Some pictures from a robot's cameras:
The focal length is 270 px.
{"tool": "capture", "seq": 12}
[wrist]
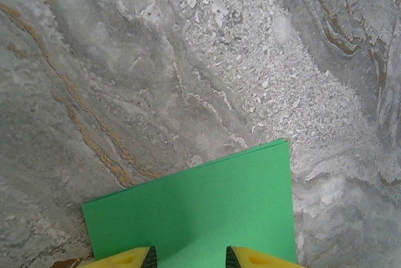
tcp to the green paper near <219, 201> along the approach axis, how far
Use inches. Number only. 1
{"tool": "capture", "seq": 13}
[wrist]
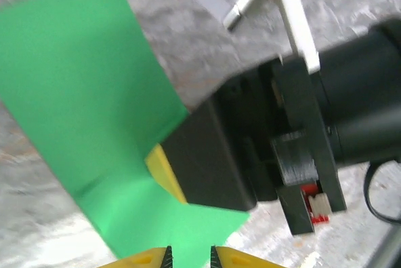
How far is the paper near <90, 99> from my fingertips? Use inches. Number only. 5
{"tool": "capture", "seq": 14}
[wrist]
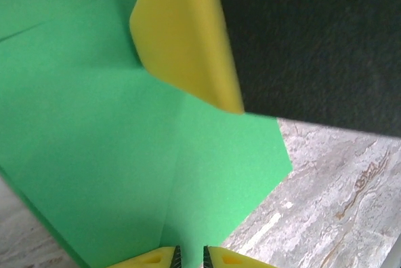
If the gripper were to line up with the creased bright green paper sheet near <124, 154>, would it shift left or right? left
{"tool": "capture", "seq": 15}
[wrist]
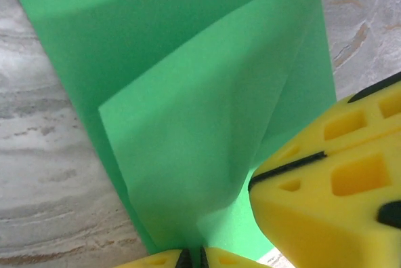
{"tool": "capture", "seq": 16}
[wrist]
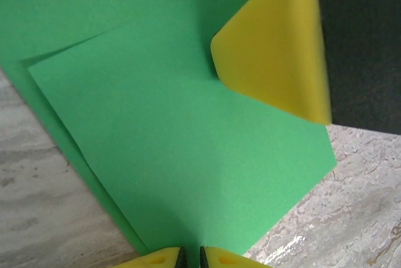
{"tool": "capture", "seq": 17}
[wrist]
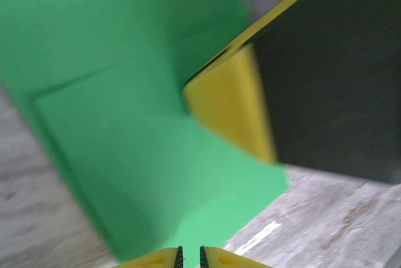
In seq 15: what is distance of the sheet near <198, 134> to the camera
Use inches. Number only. 3
